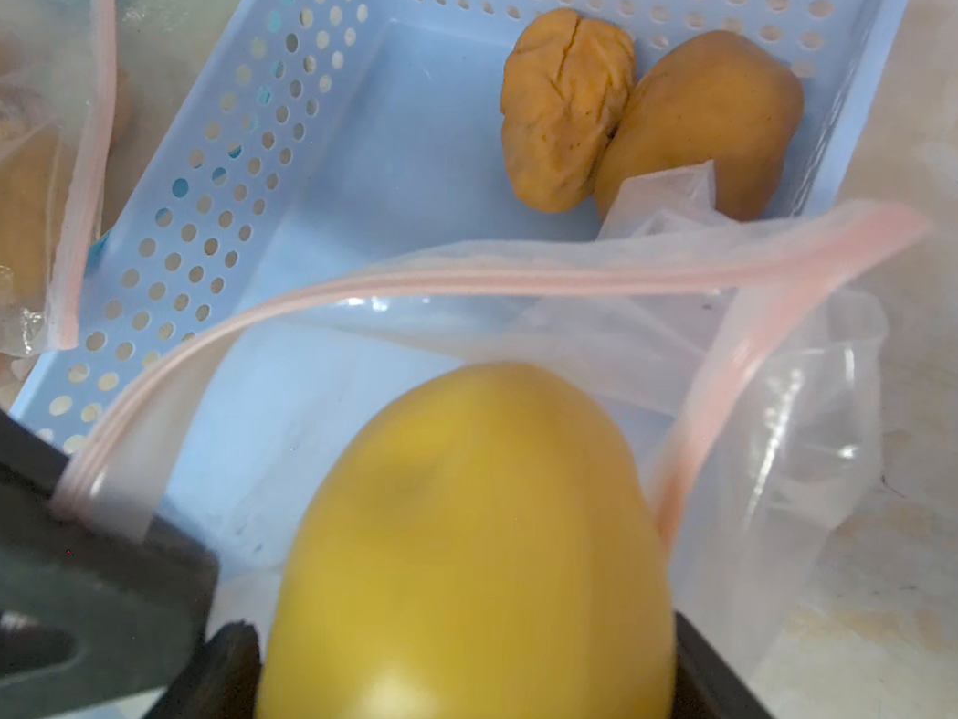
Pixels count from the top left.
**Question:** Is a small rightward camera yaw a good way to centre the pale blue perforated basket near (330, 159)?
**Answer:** No.

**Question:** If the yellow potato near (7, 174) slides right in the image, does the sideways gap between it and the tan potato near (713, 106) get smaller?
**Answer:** Yes.

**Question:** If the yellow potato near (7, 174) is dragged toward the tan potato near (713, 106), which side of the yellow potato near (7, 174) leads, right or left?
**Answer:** Right.

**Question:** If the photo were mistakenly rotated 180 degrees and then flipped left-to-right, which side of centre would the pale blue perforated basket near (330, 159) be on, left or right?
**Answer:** Left.

